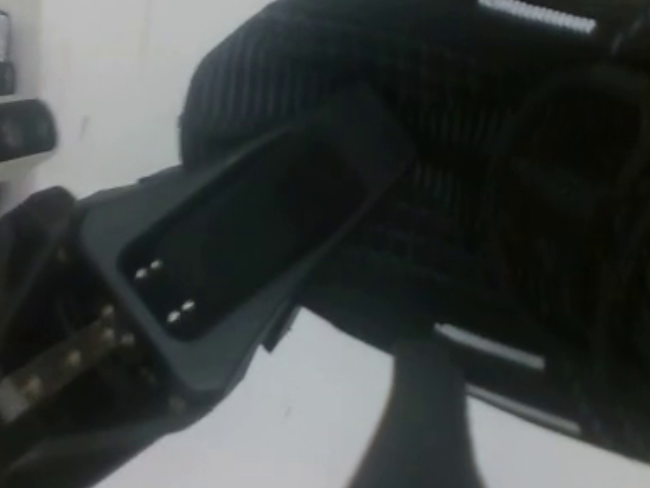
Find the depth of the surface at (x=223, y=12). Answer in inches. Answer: 28.8
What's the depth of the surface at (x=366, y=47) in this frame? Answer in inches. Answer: 8.5
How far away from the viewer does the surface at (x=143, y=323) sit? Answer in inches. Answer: 8.6
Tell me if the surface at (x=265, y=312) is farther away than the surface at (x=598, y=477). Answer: no
